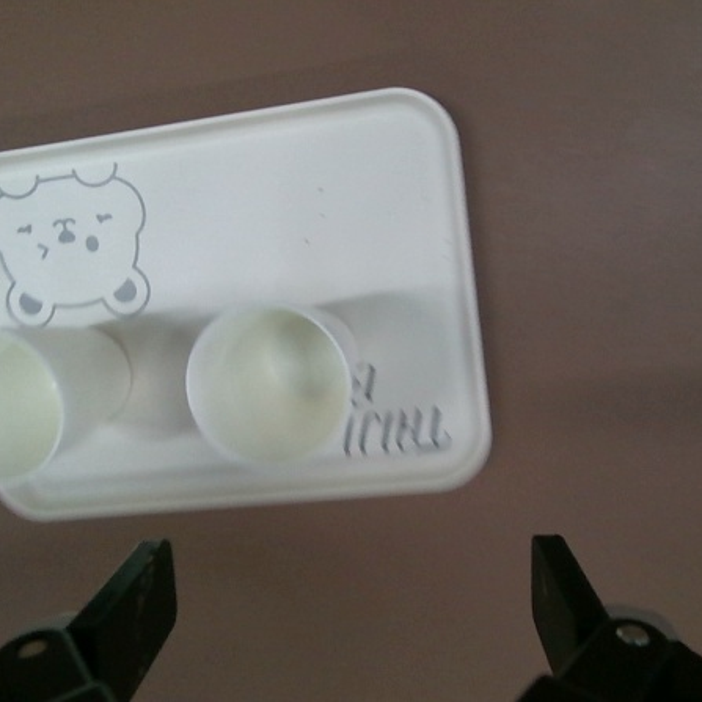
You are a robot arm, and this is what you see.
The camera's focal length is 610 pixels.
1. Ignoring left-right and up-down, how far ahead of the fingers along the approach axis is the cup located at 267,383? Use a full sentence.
The forward distance from the fingertips along the gripper's pointing direction to the cup located at 267,383 is 195 millimetres.
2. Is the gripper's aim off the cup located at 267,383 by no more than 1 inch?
No.
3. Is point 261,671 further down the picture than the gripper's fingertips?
Yes.
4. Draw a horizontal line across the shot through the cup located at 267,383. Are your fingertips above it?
No.
